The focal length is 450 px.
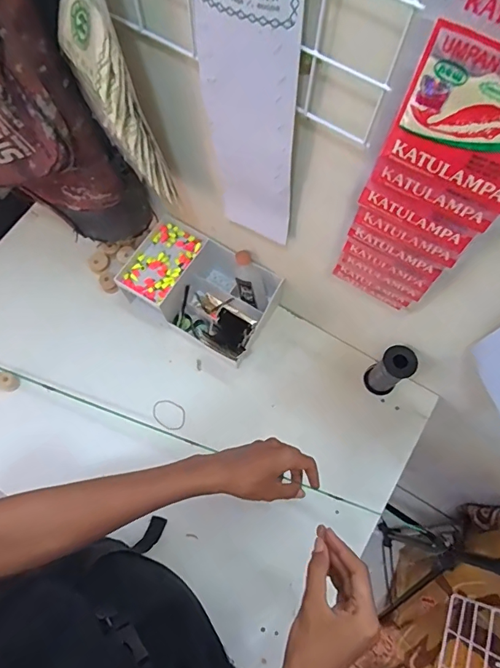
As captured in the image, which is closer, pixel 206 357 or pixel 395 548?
pixel 206 357

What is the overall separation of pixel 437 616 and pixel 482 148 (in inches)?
42.68

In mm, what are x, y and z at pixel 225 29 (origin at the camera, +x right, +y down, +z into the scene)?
(-19, -230, 340)

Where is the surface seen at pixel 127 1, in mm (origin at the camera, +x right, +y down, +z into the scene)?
(-114, -308, 415)

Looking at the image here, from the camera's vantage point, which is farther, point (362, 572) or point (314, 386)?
point (314, 386)

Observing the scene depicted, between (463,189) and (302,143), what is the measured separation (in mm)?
181

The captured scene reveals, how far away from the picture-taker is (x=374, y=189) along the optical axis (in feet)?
1.250

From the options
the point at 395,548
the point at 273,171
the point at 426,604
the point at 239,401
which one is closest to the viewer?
the point at 273,171

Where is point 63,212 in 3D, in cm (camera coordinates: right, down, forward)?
(-27.6, -18.0, 66.4)

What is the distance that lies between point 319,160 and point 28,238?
616 millimetres

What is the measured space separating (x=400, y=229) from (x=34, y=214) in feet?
2.347

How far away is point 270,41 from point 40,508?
0.433 metres

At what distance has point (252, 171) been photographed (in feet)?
1.593

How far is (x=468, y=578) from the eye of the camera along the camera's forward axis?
98.2 centimetres

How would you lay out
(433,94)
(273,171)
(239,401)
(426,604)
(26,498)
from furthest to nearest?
(426,604)
(239,401)
(273,171)
(26,498)
(433,94)

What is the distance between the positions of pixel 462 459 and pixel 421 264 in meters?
0.793

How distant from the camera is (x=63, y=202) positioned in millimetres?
635

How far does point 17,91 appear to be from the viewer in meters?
0.454

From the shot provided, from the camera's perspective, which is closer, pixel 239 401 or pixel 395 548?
pixel 239 401

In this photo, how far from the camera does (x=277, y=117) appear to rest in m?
0.392

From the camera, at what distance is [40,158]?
52.9 centimetres

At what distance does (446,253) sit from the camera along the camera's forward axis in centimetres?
40.4

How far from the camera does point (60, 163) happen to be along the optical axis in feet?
1.734
